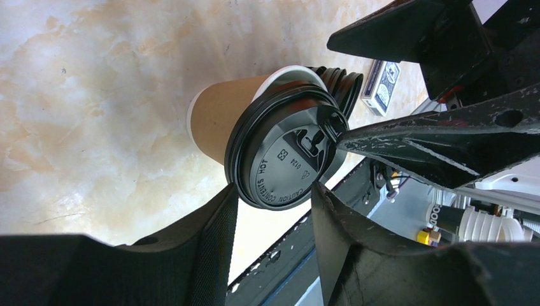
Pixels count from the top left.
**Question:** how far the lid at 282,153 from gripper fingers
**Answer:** 2 centimetres

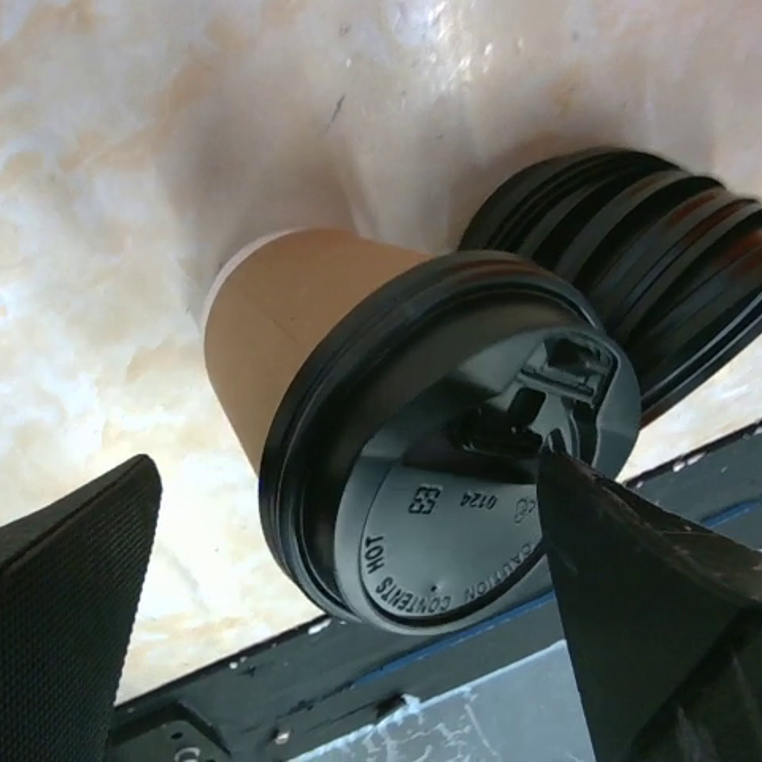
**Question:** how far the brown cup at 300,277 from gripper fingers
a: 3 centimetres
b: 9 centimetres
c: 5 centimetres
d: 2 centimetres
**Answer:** c

